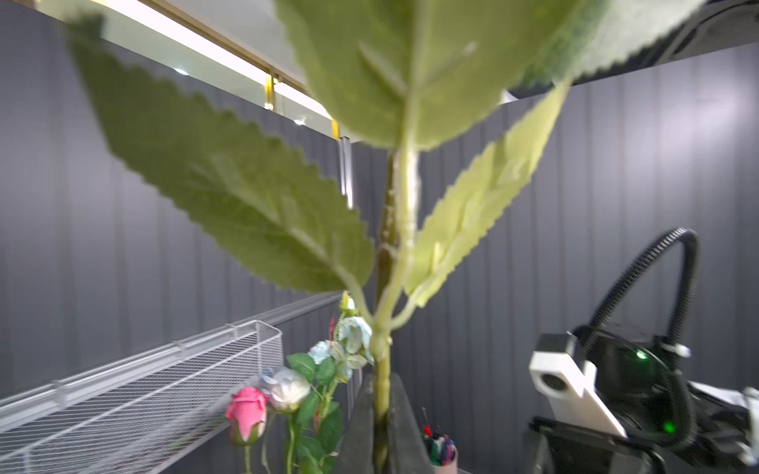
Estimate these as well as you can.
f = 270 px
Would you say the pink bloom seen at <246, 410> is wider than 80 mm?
No.
